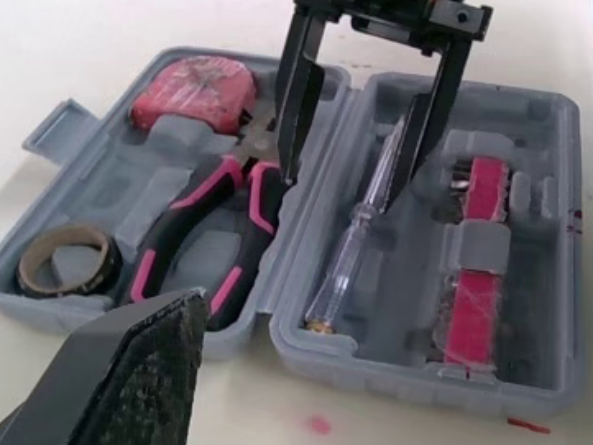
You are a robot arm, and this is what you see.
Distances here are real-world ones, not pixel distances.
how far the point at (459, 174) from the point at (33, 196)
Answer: 20.6 cm
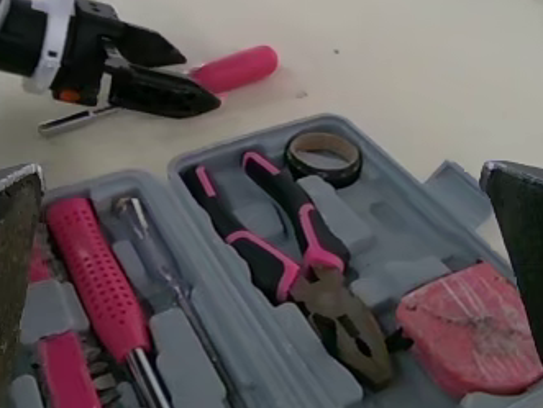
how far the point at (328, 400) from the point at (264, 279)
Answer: 6.5 cm
